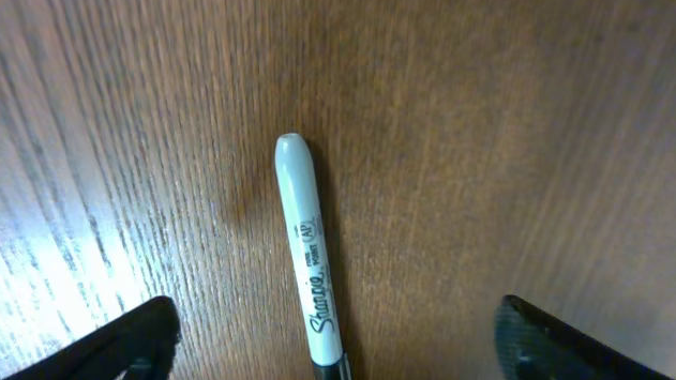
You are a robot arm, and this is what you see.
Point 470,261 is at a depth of 13.9 cm.
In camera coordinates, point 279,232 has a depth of 12.2 cm.
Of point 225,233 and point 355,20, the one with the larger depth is point 225,233.
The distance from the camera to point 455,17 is 10.0 cm.
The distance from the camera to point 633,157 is 12.9 cm.
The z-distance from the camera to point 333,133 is 10.9 cm.
